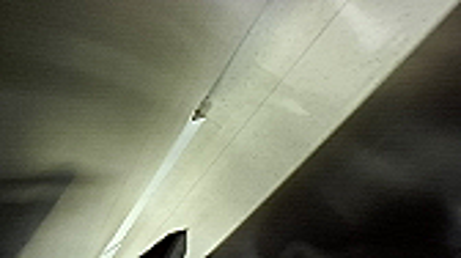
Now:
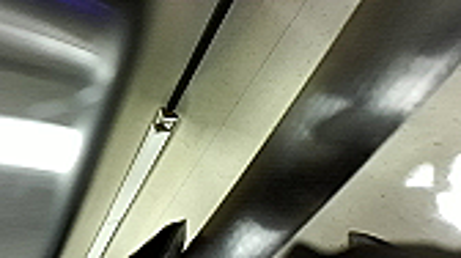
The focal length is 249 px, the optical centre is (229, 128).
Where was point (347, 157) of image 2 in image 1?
moved
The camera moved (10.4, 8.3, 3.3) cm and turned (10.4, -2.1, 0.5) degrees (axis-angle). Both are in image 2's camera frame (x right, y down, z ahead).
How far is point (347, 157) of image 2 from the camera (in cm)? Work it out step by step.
Match in image 1: it moved, so can't triangulate
Depth ≈ 11.3 cm
